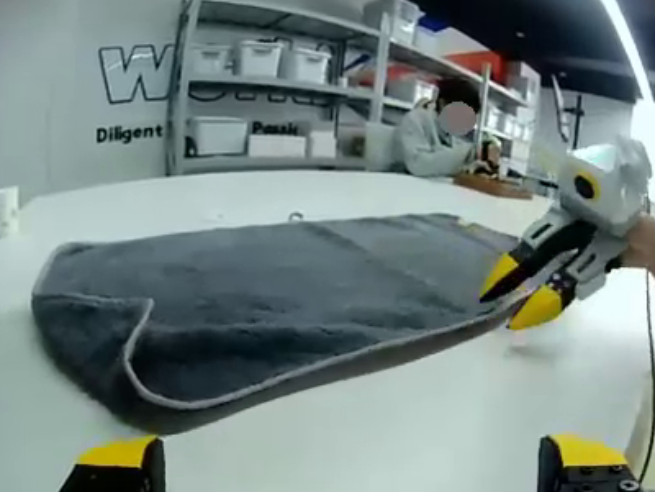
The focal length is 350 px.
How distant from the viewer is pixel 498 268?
0.288m

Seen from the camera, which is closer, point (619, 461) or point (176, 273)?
point (619, 461)

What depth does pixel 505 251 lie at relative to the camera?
485mm

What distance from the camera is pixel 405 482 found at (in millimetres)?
133

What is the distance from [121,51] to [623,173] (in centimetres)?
288.6

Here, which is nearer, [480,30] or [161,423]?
[161,423]

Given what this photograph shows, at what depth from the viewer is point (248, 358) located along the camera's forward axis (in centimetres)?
20.7

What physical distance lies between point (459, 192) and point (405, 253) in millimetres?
873

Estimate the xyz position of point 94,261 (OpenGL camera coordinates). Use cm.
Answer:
(-26.3, -0.9, -32.7)

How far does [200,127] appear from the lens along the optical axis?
2.194 metres

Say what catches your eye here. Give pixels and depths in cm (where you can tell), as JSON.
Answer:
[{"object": "paper cup", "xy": [2, 209]}, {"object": "white table", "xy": [357, 440], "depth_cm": 15.9}, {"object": "seated person", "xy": [431, 127], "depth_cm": 158.4}, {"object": "grey towel", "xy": [293, 291], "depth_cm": 29.9}]

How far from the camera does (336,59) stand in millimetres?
2963

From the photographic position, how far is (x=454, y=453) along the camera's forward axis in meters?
0.150

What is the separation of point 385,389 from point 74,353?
0.699 feet

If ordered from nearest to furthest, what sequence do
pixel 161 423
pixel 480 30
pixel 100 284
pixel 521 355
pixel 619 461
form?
pixel 619 461 < pixel 161 423 < pixel 521 355 < pixel 100 284 < pixel 480 30

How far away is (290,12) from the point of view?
80.30 inches

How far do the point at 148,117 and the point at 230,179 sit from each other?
1879 millimetres

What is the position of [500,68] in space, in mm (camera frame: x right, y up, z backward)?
(2516, 2776, -4284)
